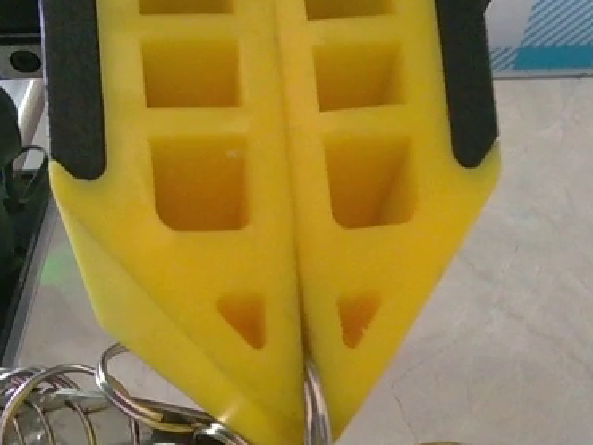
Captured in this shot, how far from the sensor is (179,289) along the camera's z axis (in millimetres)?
63

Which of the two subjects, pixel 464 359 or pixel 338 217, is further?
pixel 464 359

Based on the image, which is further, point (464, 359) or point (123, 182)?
point (464, 359)

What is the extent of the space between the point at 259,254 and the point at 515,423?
33.0cm

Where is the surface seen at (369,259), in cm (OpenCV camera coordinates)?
(0.8, 0.4, 6.8)

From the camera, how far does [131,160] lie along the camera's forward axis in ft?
0.21

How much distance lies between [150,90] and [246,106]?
12mm

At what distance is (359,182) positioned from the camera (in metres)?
0.07

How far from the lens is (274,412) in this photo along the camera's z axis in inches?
2.55

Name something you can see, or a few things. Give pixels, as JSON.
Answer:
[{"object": "keyring", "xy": [39, 434]}]

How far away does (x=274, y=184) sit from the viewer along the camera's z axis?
0.07 meters

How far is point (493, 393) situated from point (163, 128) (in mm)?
343

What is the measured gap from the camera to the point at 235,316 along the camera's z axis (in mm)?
66

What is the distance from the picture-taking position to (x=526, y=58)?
28.11 inches

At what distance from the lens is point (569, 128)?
1.858ft

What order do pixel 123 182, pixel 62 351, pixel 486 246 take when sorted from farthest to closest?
pixel 486 246
pixel 62 351
pixel 123 182

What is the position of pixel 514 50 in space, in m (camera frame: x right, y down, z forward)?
(0.231, -0.182, 0.705)

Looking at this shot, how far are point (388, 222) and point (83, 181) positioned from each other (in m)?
0.04
